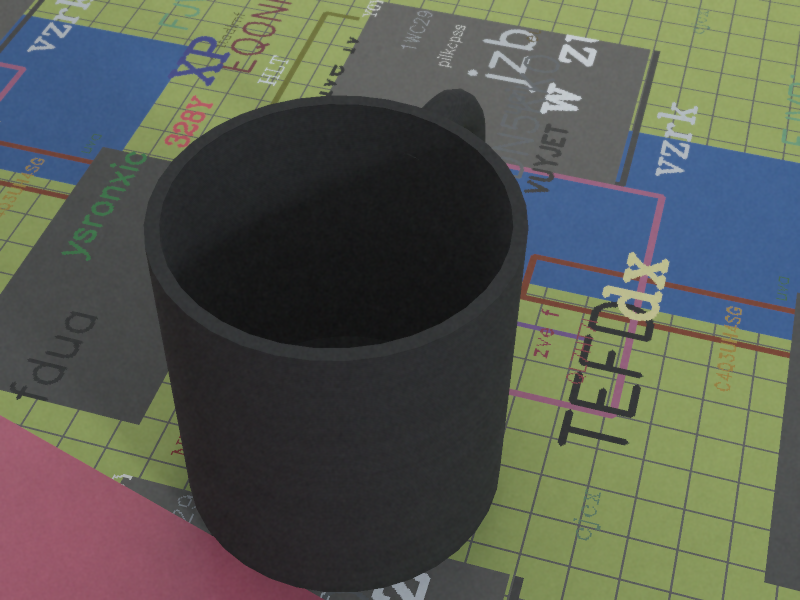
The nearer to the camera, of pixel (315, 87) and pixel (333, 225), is pixel (333, 225).
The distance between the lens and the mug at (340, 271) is 316 mm.
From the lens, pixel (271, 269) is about 309 mm away.
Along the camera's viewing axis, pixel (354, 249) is 311 mm out.
